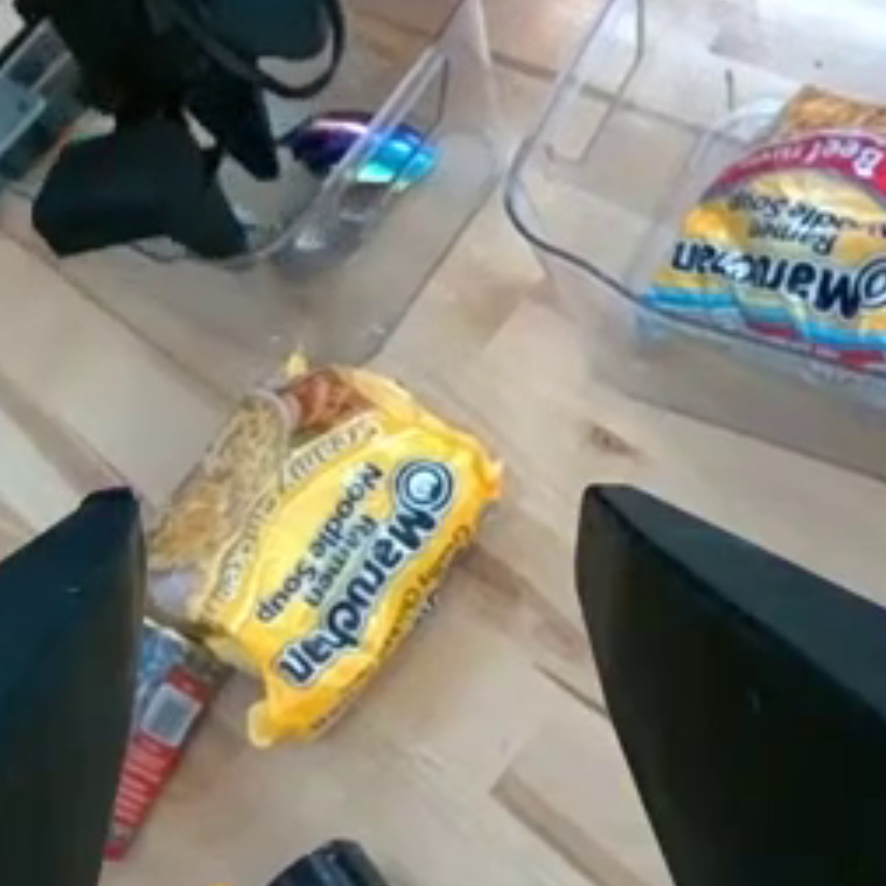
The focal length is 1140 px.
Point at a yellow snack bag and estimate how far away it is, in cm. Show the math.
Location: (320, 523)
Opposite edges: (225, 656), (413, 398)
Size in pixels = √((413 − 225)² + (656 − 398)²) = 319 px
Physical size ≈ 11.5 cm
Depth = focal length × physical size / size in pixels = 1140 × 11.5 / 319 = 41.1 cm
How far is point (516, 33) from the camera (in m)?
0.55
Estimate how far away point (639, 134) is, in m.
0.49
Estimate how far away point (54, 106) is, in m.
0.64
